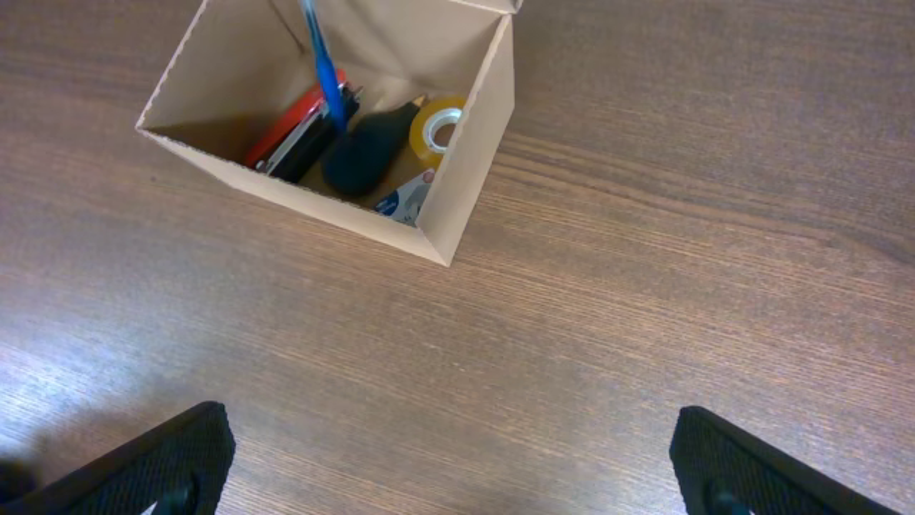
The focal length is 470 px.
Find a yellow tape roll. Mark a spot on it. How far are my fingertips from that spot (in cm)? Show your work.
Where the fingertips would meet: pixel (452, 426), depth ≈ 9.5 cm
Yellow tape roll: pixel (439, 115), depth ≈ 34.1 cm
Forward = object depth - fingertip depth = 34.1 - 9.5 = 24.6 cm
Right of the fingertips ≈ -1.0 cm
Down from the fingertips ≈ -13.8 cm
Total distance = √(forward² + right² + down²) = √(24.6² + (-1.0)² + (-13.8)²) = 28.2 cm
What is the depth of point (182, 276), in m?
0.366
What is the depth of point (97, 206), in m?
0.391
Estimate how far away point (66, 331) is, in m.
0.371
